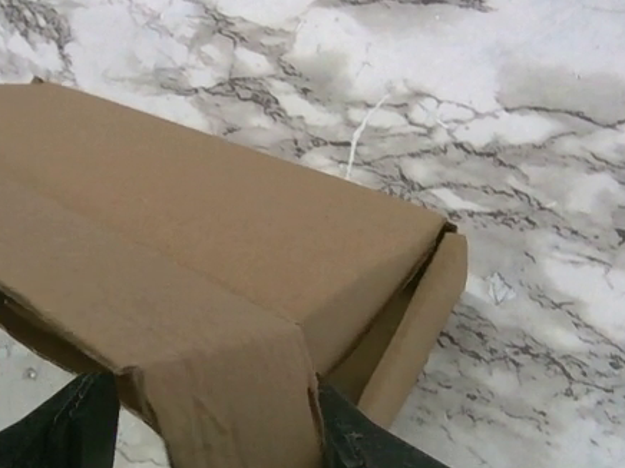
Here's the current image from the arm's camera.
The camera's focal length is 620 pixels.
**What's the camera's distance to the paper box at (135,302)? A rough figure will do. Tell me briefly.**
Estimated at 11 cm.

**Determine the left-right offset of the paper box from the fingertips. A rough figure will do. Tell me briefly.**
Estimate: 1 cm left.

